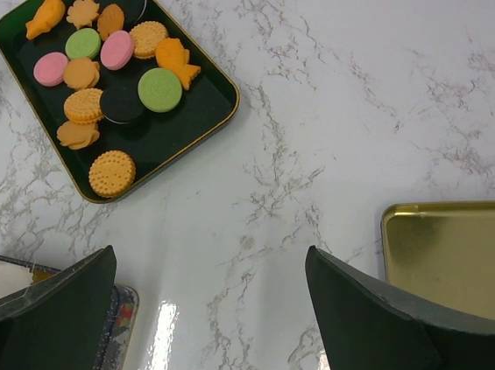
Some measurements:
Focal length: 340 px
Where would the orange fish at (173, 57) land, bottom or top, once the image is given a quarter-turn clockwise? Top.
Suppose the right side of the image were blacked out. Would the part of the glossy gold metal tin at (439, 244) be hidden? Yes.
Pushing the orange fish leftward: does that bring it nearer the image centre? No.
If I crop the image to keep only what lies left of the gripper, will the green cookie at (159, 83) still be in the crop? Yes.
